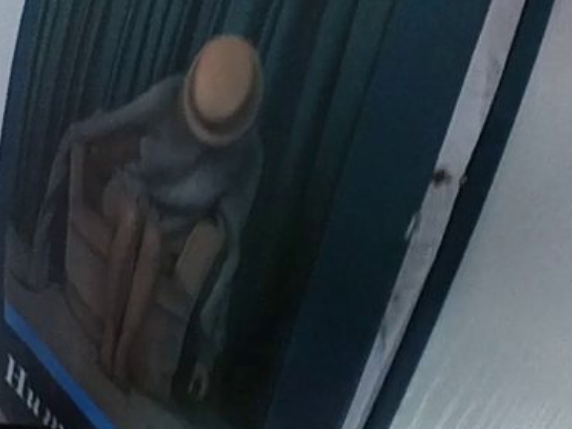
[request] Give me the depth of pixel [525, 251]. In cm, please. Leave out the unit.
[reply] 11.5
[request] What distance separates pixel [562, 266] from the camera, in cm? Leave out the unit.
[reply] 10.9
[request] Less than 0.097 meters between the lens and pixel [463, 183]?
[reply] No
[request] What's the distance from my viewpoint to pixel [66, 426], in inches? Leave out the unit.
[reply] 7.4
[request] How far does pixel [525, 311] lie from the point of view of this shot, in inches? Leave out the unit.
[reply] 4.5
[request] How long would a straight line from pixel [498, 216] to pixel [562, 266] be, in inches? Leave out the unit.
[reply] 0.8
